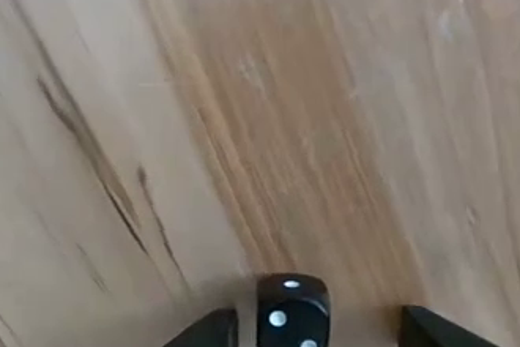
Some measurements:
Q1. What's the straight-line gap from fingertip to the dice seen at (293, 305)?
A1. Looks like 1.4 cm.

